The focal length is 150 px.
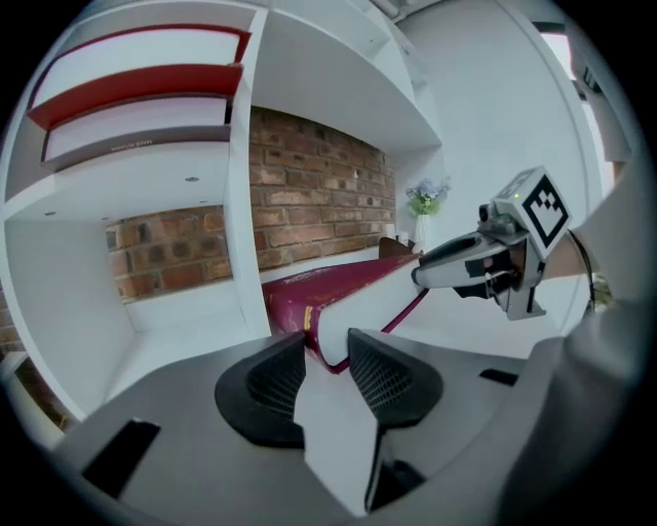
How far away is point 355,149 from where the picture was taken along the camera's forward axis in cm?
55.9

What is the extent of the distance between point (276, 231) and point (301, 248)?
0.095 metres

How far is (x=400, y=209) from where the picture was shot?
0.661 metres

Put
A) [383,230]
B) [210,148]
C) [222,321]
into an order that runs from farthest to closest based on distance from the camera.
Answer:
1. [383,230]
2. [222,321]
3. [210,148]

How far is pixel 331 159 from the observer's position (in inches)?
19.62

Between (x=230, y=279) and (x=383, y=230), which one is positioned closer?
(x=230, y=279)

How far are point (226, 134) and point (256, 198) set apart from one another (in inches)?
12.64

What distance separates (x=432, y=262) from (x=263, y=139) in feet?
1.618

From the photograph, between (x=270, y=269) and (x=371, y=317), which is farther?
(x=270, y=269)

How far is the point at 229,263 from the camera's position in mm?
364

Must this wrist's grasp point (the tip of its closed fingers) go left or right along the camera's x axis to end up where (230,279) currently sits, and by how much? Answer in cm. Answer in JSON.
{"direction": "left", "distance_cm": 22.2}

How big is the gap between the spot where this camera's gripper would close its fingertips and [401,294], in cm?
7.0

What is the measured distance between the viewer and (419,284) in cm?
14.4

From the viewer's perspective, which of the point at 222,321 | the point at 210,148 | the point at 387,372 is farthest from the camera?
the point at 222,321

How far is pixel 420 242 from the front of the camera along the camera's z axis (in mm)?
557

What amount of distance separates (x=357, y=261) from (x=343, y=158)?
39.7 centimetres

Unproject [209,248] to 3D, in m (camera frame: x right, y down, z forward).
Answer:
(-0.289, -0.028, 0.330)

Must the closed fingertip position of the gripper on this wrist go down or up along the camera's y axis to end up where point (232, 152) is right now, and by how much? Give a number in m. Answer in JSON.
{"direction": "up", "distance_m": 0.137}

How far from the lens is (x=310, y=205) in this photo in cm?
48.2

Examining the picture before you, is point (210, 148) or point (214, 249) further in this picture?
point (214, 249)

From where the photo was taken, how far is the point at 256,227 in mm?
393

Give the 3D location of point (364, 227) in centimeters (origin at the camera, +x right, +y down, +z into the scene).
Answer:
(16.7, -14.1, 65.9)

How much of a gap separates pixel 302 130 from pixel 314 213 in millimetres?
279

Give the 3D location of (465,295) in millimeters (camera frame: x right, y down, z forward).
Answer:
(184, 48, 162)

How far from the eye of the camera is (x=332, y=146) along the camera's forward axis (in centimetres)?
49.0

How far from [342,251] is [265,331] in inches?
19.05

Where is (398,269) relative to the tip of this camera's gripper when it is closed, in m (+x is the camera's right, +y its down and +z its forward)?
(0.058, -0.044, 0.024)
